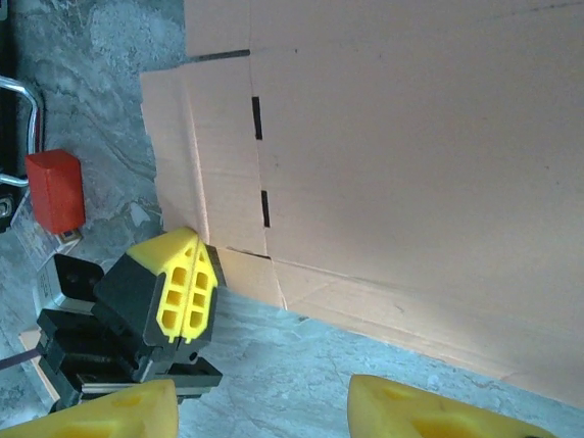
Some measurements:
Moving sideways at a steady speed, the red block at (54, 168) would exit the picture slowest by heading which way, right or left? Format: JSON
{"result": "right"}

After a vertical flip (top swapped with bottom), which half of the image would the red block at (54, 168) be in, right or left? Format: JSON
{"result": "left"}

